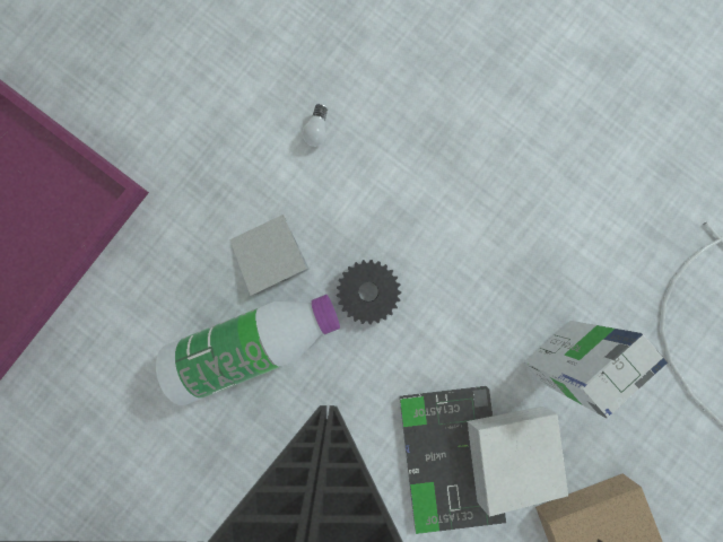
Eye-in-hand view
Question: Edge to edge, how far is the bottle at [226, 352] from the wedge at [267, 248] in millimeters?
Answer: Approx. 14mm.

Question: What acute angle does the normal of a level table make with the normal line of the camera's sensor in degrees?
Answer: Approx. 2°.

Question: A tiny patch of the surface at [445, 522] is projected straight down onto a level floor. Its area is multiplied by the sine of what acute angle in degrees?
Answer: Approx. 90°.

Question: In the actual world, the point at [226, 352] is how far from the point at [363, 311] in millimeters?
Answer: Approx. 110mm.

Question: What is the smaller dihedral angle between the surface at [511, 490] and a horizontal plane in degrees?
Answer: Approx. 10°.

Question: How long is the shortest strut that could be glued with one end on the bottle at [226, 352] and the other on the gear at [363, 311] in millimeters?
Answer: Approx. 5mm.

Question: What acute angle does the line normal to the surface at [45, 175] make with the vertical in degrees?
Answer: Approx. 0°.

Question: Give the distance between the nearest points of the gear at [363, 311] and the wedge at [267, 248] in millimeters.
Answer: Approx. 28mm.

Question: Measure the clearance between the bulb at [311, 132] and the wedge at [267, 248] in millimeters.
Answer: Approx. 65mm.

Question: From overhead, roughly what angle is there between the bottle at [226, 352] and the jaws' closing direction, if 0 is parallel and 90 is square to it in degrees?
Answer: Approx. 23°.

